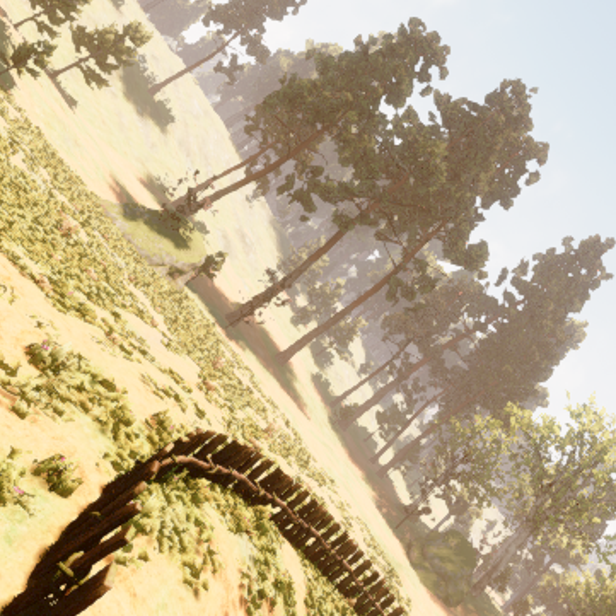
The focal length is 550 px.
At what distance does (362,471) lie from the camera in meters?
62.1

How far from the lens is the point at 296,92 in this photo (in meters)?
43.6

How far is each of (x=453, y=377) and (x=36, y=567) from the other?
70.2 meters

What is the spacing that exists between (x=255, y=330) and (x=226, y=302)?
4.91 metres

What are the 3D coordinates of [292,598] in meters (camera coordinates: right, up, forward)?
(-0.24, -6.84, 13.43)

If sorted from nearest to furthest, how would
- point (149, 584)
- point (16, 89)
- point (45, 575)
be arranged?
point (45, 575) → point (149, 584) → point (16, 89)

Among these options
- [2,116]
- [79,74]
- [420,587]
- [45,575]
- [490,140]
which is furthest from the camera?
[79,74]

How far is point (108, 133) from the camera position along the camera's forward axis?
186 ft

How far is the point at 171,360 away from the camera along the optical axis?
17826 mm

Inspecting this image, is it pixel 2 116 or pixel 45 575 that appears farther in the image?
pixel 2 116

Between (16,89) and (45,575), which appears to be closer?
(45,575)

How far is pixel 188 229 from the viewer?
3929cm

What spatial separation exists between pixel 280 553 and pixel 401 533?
142 ft

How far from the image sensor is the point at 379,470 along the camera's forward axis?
218 ft

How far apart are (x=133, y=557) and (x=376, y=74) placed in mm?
44457

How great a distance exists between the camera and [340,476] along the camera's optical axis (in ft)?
140

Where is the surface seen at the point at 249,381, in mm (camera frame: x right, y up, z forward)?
(-3455, -4741, 37206)

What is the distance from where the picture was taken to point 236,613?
1020cm

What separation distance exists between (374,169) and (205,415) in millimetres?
34651

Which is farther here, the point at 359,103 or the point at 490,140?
the point at 490,140

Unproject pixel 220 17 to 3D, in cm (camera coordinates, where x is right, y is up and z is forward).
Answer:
(-1001, 3538, 6809)

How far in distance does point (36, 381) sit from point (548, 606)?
73503 millimetres

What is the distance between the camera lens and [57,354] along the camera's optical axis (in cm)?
1018
